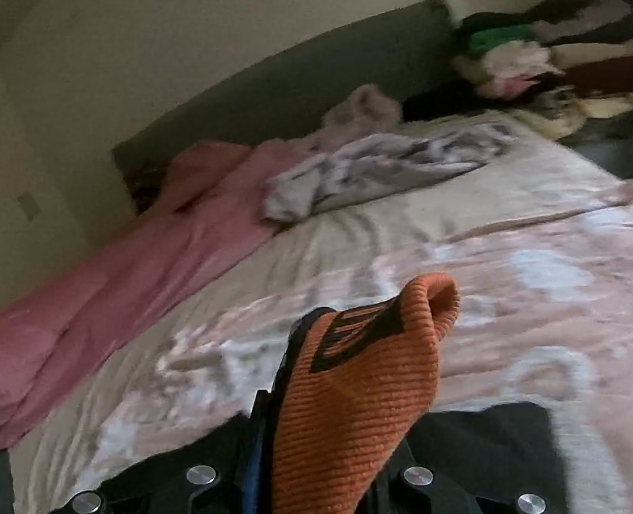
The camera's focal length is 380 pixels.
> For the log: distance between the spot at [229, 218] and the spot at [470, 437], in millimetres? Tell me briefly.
The real-world distance between the spot at [229, 218] and the spot at [470, 437] is approximately 893 mm.
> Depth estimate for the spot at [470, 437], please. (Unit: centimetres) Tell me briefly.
The camera is separated from the spot at [470, 437] by 27.2 cm.
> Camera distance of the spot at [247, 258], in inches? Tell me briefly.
Seen from the camera, the spot at [247, 258] lies at a depth of 38.5 in.
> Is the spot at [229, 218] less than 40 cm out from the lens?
no
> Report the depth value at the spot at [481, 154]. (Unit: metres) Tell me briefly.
The spot at [481, 154] is at a depth of 0.856 m.
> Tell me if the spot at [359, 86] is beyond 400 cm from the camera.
no
